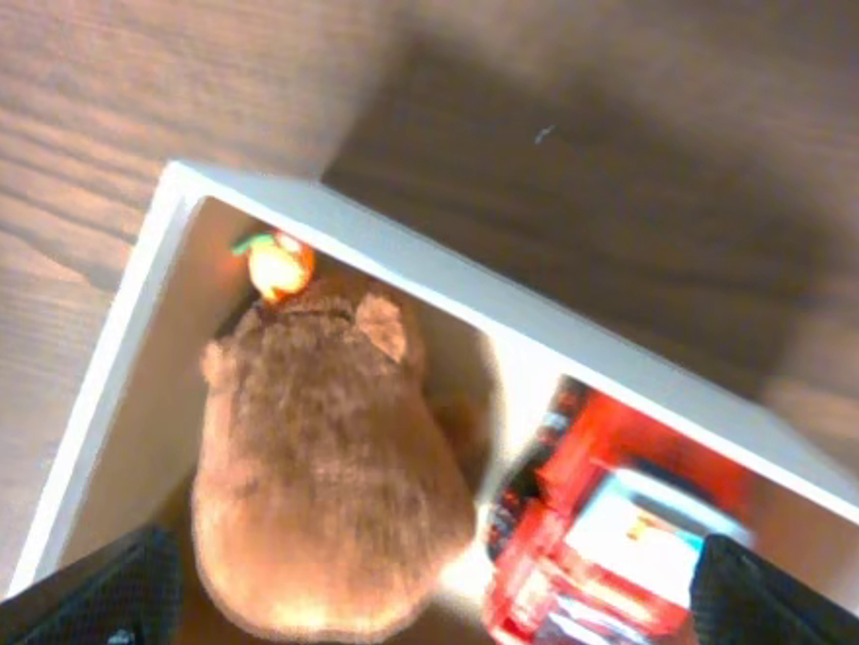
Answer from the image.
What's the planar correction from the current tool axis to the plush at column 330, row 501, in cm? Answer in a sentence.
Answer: Aligning the claw with the plush at column 330, row 501 in the gripper's frame takes 2.8 cm to the left and 4.4 cm down.
